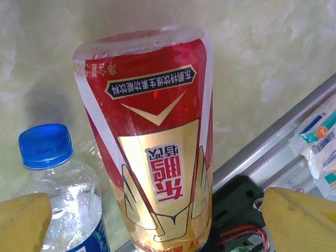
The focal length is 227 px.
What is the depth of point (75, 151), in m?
0.177
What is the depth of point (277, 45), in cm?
16.9
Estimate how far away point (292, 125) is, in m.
0.199
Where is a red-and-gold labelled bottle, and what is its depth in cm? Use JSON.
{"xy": [154, 141], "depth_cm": 10.7}
